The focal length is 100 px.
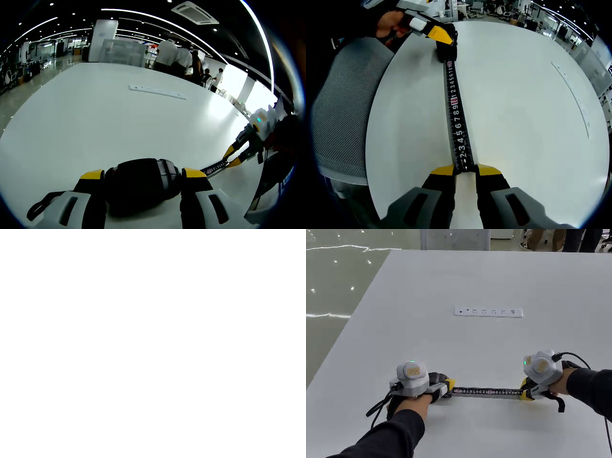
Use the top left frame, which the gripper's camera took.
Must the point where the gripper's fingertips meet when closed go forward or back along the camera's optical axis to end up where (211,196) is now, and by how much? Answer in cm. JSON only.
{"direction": "back", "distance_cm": 6.8}

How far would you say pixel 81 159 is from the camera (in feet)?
0.447

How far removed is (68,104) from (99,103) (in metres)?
0.098

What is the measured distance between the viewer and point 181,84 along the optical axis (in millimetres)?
773

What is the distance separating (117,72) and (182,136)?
53.4cm

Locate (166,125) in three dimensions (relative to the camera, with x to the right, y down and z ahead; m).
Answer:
(0.052, 0.011, 0.276)

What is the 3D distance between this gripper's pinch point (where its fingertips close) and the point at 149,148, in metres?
0.082

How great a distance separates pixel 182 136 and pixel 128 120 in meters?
0.148

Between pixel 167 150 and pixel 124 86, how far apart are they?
32.7 cm

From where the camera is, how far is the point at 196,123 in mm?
333

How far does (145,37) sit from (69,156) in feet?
22.981

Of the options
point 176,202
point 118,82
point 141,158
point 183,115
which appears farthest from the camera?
point 118,82

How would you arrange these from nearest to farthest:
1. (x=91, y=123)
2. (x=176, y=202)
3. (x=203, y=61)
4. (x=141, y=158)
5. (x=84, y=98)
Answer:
(x=176, y=202) < (x=141, y=158) < (x=91, y=123) < (x=84, y=98) < (x=203, y=61)

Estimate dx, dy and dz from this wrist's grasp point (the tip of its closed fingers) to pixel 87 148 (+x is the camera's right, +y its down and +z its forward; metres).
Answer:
(-0.112, -0.008, 0.040)

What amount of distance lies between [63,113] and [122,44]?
98.9 centimetres

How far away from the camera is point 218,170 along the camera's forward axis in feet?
0.619

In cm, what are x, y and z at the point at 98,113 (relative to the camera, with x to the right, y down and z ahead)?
(-12.3, -1.9, 23.4)

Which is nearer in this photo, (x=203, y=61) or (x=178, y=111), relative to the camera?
(x=178, y=111)

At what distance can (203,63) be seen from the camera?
450.7 cm

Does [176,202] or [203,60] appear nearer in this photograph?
[176,202]

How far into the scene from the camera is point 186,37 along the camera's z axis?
367.7 centimetres

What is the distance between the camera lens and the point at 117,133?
206 mm

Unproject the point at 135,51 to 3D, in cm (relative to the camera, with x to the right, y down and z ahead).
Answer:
(-12.7, -73.2, 87.3)

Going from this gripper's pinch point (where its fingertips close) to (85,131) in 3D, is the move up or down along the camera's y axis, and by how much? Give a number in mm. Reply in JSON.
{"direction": "up", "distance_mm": 36}

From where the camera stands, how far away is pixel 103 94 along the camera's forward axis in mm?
311

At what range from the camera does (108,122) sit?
22.3 cm

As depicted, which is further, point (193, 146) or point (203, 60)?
point (203, 60)
